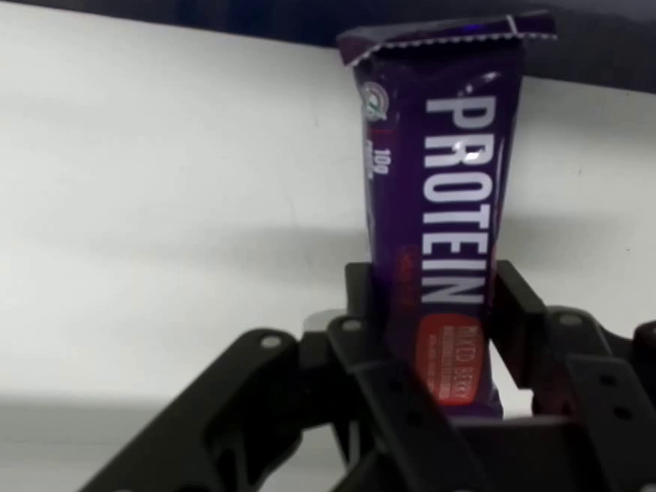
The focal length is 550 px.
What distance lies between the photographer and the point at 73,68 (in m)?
0.142

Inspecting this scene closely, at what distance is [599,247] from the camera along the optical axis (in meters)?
0.208

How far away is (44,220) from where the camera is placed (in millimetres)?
188

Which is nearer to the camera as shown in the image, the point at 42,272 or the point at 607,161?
the point at 607,161

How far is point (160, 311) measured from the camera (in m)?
0.235

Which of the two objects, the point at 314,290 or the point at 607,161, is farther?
the point at 314,290

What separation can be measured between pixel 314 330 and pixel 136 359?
0.166 metres

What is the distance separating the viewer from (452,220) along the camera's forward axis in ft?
0.437

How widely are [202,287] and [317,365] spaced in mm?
113

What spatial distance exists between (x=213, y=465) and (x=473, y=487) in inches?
1.56

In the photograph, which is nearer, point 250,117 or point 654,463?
point 654,463

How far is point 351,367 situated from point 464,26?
7.3 cm

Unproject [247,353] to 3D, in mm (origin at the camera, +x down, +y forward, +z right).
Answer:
(22, 114, -17)

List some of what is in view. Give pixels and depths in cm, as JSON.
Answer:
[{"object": "white cabinet floor", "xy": [68, 198], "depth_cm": 18.1}, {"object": "packet", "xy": [445, 198], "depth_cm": 13.0}]

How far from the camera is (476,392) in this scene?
0.154 m

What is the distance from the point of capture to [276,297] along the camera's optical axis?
0.228m

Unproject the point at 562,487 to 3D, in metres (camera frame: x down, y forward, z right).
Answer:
(0.036, 0.082, 0.035)

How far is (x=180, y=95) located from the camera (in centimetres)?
15.0
